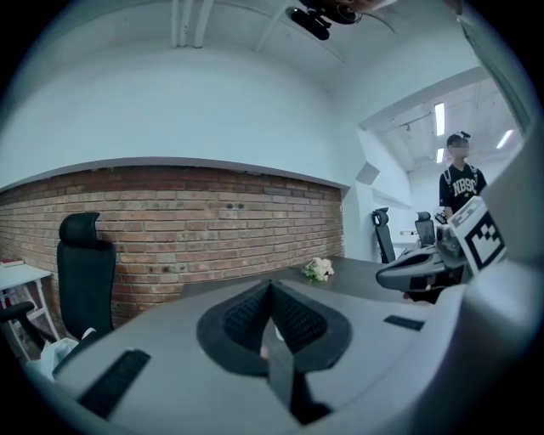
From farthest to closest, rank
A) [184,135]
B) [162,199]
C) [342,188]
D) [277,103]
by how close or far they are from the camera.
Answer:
[342,188] > [277,103] > [162,199] > [184,135]

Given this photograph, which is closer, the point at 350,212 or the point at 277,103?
the point at 277,103

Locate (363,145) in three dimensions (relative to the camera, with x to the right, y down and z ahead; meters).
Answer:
(0.896, -0.708, 1.008)

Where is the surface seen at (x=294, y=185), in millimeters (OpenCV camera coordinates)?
(177, -253, 992)

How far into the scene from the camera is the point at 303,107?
3.186 ft

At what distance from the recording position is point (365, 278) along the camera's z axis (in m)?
0.546

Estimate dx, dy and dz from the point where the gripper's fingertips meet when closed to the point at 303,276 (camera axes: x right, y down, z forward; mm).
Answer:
(176, 291, 586)

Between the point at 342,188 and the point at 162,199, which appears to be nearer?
the point at 162,199

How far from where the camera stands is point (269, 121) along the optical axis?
782 millimetres

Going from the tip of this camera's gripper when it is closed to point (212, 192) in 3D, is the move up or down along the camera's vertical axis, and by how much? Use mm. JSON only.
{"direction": "up", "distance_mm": 203}

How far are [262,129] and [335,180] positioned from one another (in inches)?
28.69

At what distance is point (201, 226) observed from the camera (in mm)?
670

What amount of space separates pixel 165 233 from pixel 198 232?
0.187 m

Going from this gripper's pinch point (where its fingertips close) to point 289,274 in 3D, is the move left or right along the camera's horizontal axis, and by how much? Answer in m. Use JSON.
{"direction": "right", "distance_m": 0.098}

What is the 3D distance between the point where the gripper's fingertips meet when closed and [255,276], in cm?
71.0

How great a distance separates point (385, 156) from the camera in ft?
6.799

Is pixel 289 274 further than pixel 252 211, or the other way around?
pixel 252 211

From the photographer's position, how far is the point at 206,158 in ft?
1.929

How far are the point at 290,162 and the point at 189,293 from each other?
3.120 feet

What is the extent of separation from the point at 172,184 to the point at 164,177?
2.72 inches

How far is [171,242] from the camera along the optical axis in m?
0.587

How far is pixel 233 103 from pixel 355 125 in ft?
3.939

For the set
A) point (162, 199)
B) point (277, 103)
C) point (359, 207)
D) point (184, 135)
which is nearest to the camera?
point (184, 135)

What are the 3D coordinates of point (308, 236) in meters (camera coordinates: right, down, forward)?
(0.288, 0.154, 1.002)

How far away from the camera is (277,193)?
0.917m

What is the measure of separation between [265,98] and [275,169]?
2.093ft

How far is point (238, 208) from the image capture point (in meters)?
0.779
